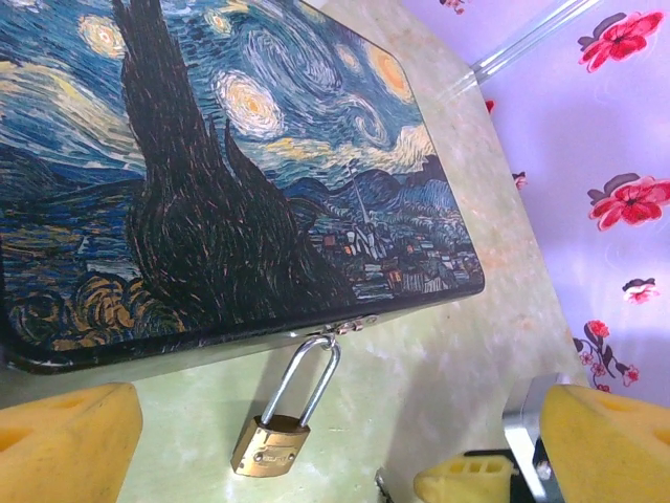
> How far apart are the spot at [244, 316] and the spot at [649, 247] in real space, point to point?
70.5 centimetres
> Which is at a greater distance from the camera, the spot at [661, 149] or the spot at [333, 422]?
The spot at [661, 149]
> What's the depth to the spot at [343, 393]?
25.5 centimetres
